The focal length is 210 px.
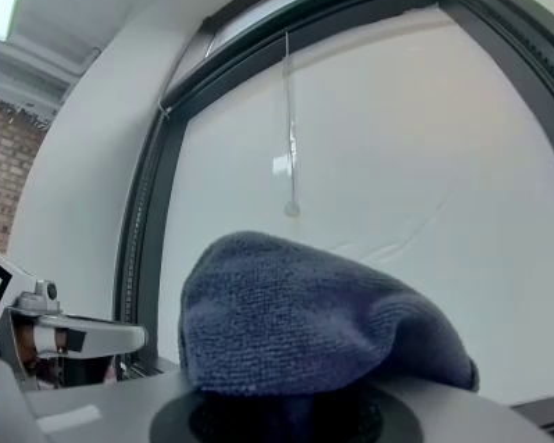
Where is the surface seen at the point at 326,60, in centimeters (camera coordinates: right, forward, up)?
(10.5, 41.4, 36.3)

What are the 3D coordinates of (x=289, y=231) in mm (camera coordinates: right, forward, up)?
(19, 325, -15)

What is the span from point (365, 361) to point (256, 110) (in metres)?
0.534

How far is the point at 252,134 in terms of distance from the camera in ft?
1.511

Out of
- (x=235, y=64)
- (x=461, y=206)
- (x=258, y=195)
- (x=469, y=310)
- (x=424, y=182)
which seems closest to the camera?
(x=469, y=310)

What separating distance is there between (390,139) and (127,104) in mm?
788

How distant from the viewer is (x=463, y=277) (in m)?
0.180

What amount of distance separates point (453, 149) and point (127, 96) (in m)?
0.894

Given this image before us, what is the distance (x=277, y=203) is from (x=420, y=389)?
323mm

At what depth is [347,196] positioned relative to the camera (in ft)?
0.954

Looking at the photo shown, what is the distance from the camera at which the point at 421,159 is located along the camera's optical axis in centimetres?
24.8

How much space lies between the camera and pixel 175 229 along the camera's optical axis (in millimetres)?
517

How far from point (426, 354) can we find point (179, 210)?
572 millimetres

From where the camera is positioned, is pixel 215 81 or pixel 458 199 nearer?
pixel 458 199

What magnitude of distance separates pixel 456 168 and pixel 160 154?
0.692 m

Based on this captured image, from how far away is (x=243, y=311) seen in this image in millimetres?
65

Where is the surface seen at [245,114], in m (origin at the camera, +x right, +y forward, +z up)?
(-0.080, 0.504, 0.265)

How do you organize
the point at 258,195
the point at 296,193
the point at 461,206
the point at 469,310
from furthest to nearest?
1. the point at 258,195
2. the point at 296,193
3. the point at 461,206
4. the point at 469,310

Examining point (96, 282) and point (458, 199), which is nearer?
point (458, 199)

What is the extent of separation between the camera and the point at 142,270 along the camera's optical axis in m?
0.466

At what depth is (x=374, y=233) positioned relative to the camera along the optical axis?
253 mm

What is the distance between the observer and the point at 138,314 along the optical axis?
0.423m

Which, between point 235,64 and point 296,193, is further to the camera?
point 235,64
